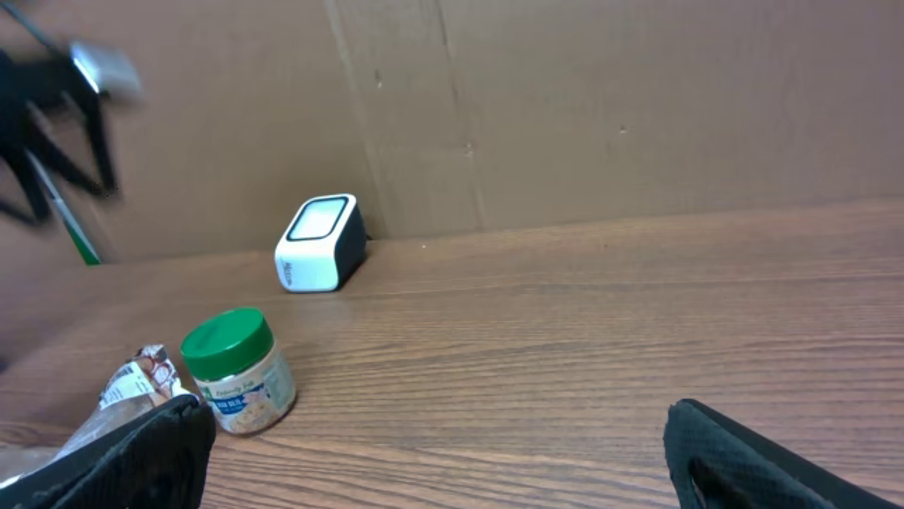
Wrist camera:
Suppose both were swapped for identical balls at the same spots. Which ball would appear larger, the white barcode scanner near <325, 239> or the green-lidded jar near <240, 369>?
Answer:
the green-lidded jar
If the green-lidded jar near <240, 369> were put where the white barcode scanner near <325, 239> is and the white barcode scanner near <325, 239> where the green-lidded jar near <240, 369> is, would the white barcode scanner near <325, 239> be moving toward the camera?
Answer:
yes
Suppose the image is cut in two down the middle and only the right piece is saved. Is the green-lidded jar near <240, 369> in the saved piece?
Answer:
no
Is the green-lidded jar near <240, 369> closer to the right or left edge of the photo?
Answer:
left
